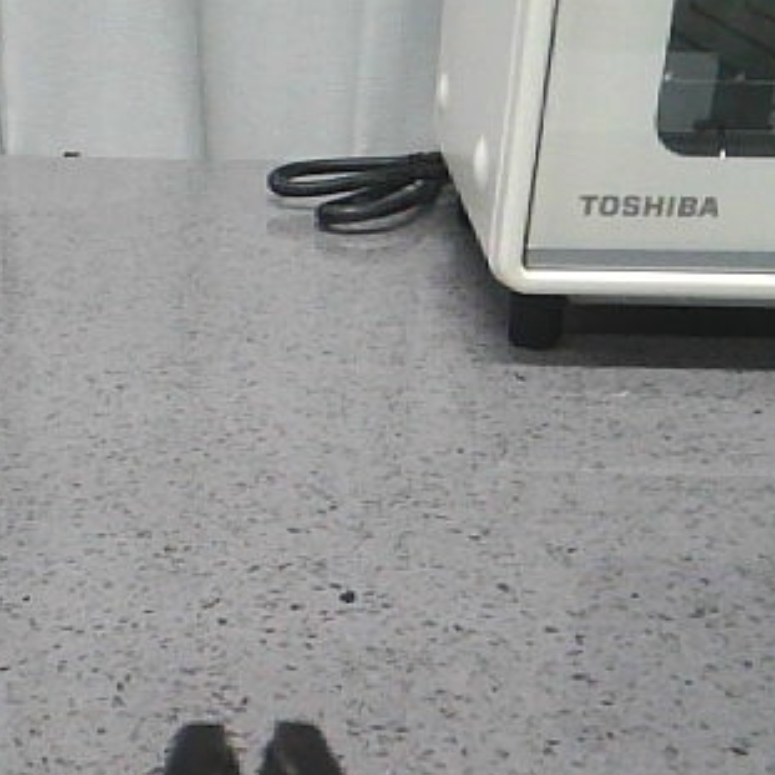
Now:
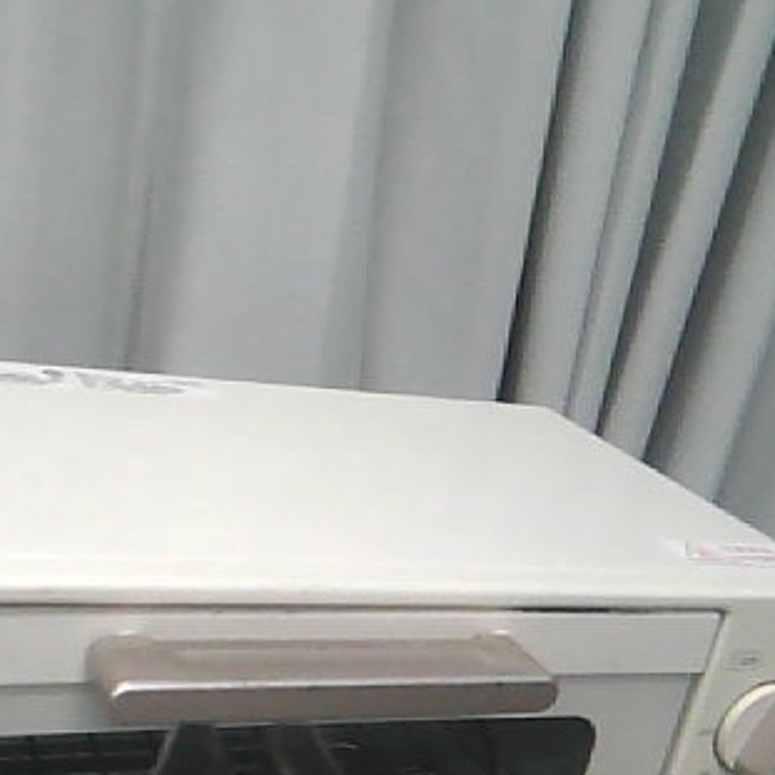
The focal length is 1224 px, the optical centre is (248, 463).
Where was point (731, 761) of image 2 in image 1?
out of view
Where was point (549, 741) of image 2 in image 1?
out of view
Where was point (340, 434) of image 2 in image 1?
out of view
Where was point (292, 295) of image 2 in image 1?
out of view
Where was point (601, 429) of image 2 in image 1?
out of view
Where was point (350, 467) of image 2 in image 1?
out of view
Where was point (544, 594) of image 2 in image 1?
out of view
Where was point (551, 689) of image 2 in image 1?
out of view
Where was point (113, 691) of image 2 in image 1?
out of view
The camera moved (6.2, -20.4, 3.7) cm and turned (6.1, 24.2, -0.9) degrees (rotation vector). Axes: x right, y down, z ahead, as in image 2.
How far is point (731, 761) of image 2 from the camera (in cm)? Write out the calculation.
In image 1: out of view, so can't triangulate
Depth ≈ 42.9 cm
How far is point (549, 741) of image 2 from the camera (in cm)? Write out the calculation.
In image 1: out of view, so can't triangulate
Depth ≈ 41.8 cm
